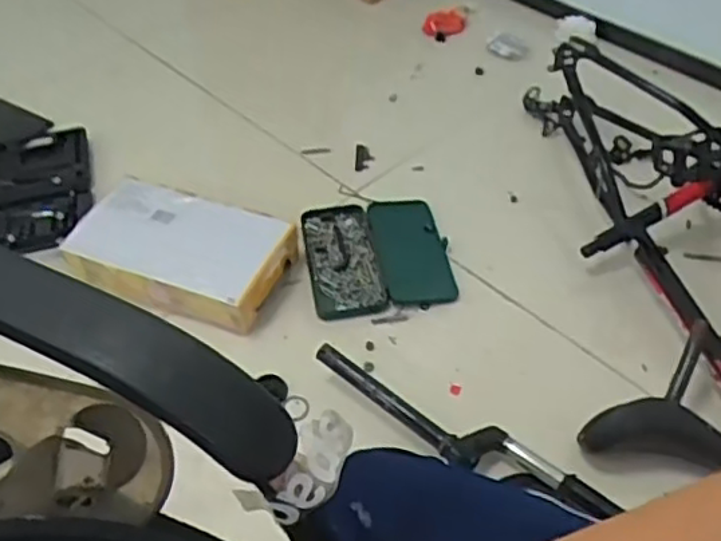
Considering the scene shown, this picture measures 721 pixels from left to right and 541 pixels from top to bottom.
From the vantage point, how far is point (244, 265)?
124.0cm

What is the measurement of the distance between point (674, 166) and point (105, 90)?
1.201m

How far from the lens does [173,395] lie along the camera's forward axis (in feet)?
1.234

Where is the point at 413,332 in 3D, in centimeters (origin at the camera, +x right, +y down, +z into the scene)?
(8.6, 10.1, 121.5)

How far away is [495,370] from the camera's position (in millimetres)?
1164

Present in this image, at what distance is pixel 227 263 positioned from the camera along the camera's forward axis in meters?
1.246

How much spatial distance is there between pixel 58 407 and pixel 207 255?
794 mm

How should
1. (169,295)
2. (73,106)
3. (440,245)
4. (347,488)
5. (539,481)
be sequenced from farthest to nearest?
(73,106) → (440,245) → (169,295) → (539,481) → (347,488)

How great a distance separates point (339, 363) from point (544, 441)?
1.019 ft

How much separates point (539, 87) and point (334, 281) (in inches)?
25.39

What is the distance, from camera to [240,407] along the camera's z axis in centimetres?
38.7

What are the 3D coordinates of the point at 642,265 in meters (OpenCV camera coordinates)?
(0.467, -0.008, 1.240)

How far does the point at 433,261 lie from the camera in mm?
1314

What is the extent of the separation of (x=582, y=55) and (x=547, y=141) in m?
0.213

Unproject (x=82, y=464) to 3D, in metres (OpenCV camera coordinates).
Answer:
(-0.172, 0.120, 0.464)

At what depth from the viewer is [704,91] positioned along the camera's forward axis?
1.465m

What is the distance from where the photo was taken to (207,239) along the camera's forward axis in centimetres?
125.7

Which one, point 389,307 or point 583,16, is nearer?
point 389,307

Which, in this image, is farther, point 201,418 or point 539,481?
point 539,481

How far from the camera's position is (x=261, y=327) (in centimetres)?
120.3

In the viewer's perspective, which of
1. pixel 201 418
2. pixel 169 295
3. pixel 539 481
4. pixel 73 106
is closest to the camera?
pixel 201 418

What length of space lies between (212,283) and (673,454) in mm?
743

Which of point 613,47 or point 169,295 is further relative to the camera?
point 613,47
